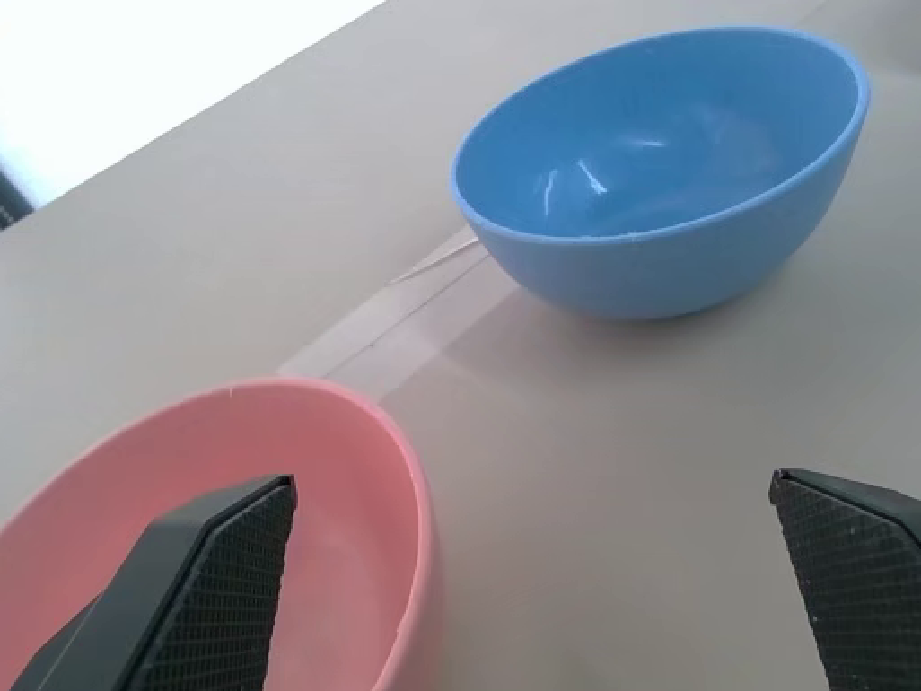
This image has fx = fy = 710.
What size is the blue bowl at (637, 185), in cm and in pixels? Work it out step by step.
Physical size ≈ 12.3 cm
Edge pixels: (484, 244), (870, 97)
Apparent size = sqrt((870 - 484)^2 + (244 - 97)^2) = 413 px
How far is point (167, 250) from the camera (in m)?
0.46
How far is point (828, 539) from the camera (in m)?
0.09
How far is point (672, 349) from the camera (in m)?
0.25
